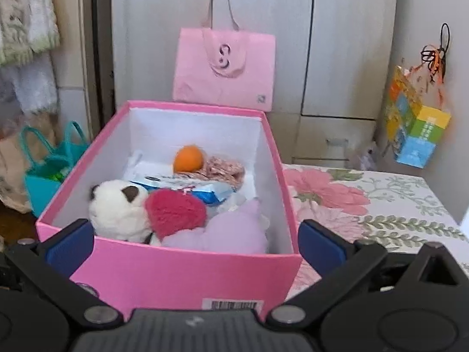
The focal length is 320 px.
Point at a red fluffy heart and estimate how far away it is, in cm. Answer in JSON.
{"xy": [175, 210], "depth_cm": 31.8}
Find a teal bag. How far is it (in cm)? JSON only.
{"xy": [52, 165], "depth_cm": 110.4}
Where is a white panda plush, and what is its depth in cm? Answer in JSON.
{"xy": [117, 206], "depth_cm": 32.1}
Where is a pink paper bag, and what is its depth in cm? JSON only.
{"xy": [224, 71], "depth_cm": 98.1}
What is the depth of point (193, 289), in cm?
22.9
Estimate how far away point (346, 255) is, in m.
0.09
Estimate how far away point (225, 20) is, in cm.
101.9
